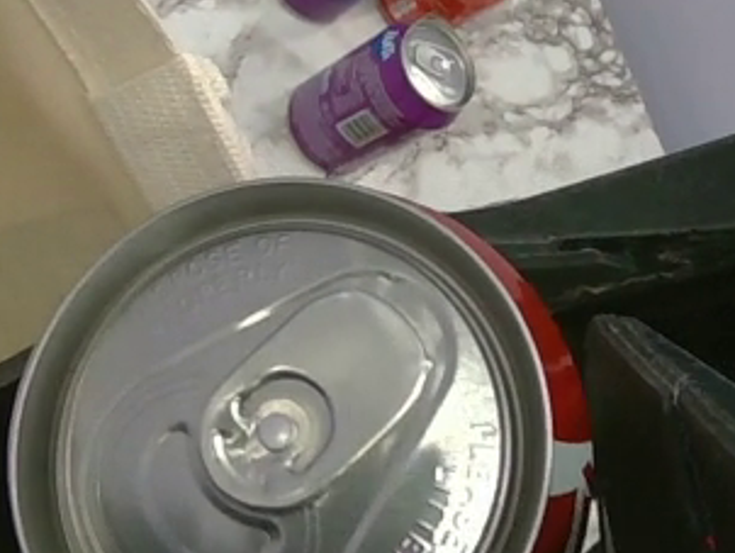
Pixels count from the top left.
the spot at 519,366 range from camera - 9.5 cm
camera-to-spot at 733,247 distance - 15.3 cm
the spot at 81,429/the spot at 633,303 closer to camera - The spot at 81,429
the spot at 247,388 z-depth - 9.7 cm
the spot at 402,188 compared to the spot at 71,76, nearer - The spot at 71,76
